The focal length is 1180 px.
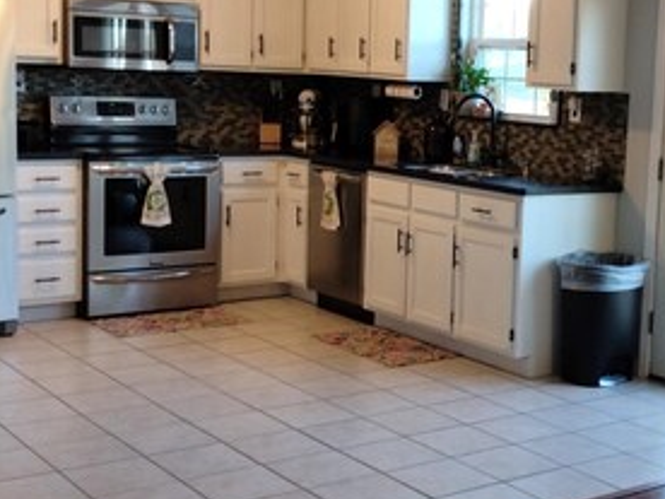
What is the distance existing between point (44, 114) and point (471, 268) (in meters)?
2.70

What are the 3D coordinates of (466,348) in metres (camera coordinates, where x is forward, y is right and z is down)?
(5.86, 0.66, 0.49)

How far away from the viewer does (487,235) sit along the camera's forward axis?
551 cm

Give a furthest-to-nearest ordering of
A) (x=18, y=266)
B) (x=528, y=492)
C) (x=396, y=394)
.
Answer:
(x=18, y=266)
(x=396, y=394)
(x=528, y=492)

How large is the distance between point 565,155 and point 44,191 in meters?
2.69

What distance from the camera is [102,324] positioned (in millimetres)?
6500

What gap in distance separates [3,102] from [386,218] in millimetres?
1956

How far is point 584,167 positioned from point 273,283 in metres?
2.30

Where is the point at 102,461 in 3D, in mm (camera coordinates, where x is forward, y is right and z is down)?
(4335, -797, 744)

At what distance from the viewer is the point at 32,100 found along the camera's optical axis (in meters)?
6.83

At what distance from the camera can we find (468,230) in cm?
564

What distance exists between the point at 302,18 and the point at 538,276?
2698mm

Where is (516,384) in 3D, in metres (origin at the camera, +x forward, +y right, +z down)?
(5.35, 0.84, 0.62)

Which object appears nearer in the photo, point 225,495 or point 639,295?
point 225,495

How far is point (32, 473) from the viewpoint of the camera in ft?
13.8

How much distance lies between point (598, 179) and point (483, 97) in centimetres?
94

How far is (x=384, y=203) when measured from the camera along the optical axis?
6.27 metres

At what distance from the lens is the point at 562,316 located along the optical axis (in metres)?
5.42

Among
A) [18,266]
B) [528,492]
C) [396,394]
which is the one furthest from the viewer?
[18,266]

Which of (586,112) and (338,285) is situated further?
(338,285)

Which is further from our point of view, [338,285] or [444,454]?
[338,285]

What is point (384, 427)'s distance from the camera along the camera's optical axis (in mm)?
4701

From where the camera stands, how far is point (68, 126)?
22.2ft
